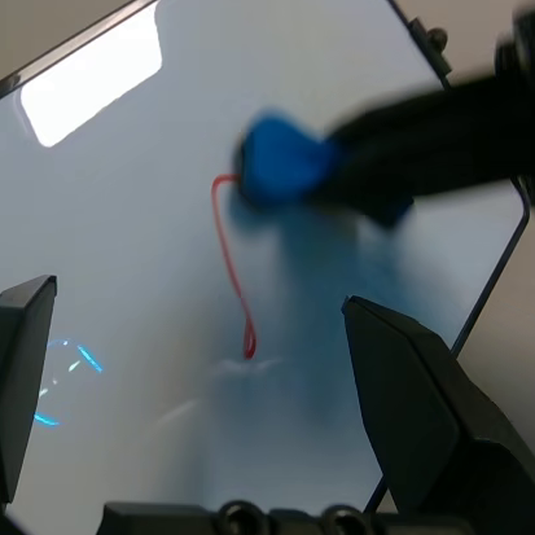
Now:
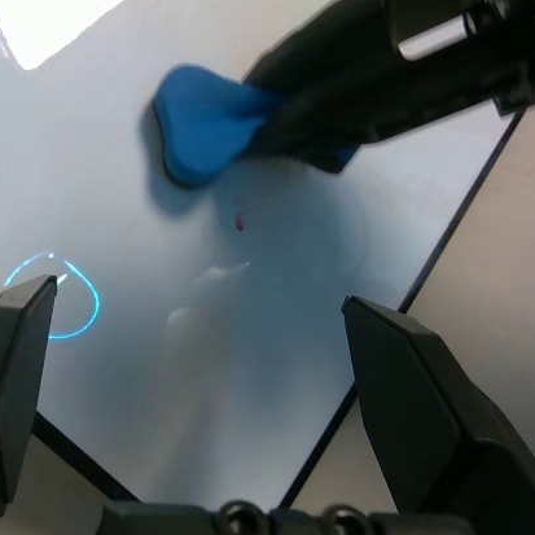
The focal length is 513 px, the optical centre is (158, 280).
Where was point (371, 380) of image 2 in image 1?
on the gripper
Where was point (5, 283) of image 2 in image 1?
hidden
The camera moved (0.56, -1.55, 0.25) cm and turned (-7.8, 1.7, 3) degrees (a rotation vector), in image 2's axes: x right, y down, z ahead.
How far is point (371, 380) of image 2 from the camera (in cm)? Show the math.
Match in image 1: it moves with the camera, so can't triangulate
Depth by eye ≈ 10.9 cm
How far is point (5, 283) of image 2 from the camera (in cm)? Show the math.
Match in image 1: hidden, so can't triangulate
Depth by eye ≈ 17.9 cm
